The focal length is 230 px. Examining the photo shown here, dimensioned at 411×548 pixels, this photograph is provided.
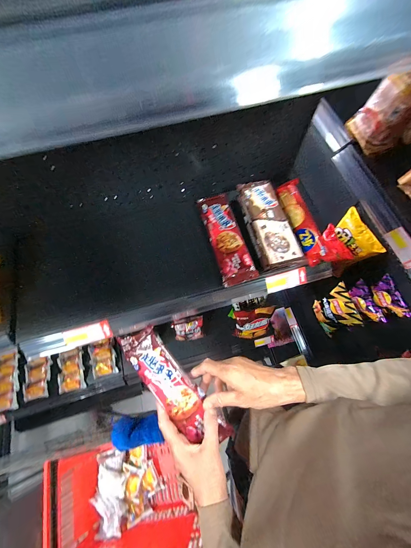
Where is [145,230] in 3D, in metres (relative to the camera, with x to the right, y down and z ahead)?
(-0.220, -0.159, 0.830)

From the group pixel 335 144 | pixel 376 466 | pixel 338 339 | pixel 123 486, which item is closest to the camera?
pixel 376 466

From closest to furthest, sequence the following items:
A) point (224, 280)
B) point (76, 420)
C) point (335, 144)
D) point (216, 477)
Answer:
point (216, 477), point (224, 280), point (335, 144), point (76, 420)

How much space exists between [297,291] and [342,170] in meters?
0.595

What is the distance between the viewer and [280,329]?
1.244 meters

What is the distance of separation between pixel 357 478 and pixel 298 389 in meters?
0.116

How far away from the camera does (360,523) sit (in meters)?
0.192

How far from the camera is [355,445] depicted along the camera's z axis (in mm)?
239

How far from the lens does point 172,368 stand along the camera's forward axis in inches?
15.06

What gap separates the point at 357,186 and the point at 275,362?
3.274 feet

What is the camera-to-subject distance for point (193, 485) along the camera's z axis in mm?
320

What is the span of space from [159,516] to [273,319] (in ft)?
2.984

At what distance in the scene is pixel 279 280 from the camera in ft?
1.648

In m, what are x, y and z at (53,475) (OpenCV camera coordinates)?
(-0.423, 0.560, 0.628)

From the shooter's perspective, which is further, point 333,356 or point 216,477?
point 333,356

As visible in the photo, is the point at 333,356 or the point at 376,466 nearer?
the point at 376,466

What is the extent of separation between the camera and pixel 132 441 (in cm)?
59.2

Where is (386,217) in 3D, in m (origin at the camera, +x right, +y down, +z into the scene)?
(0.423, -0.132, 0.527)

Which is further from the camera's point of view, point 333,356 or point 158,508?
point 333,356

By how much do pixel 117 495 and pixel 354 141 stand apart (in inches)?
48.62

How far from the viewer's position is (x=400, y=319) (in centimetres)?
82.4

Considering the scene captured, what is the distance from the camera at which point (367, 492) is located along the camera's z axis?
0.203 m

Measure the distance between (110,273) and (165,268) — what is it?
0.209 meters
